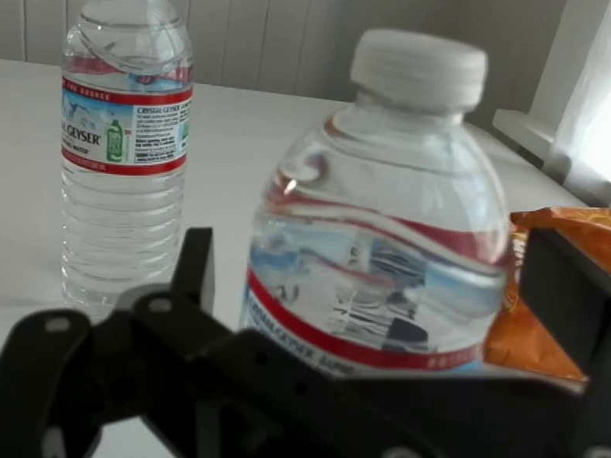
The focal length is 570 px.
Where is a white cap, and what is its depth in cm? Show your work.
Position in the image: (418, 68)
Opposite edges: (354, 57), (484, 86)
Apparent size = sqrt((484 - 354)^2 + (86 - 57)^2) = 133 px
Real size: about 2.8 cm
Distance from the camera = focal length * real size / apparent size = 570 * 2.8 / 133 = 12.0 cm
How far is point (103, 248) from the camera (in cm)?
28.7
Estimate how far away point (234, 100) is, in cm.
76.1
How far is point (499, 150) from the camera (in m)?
0.746
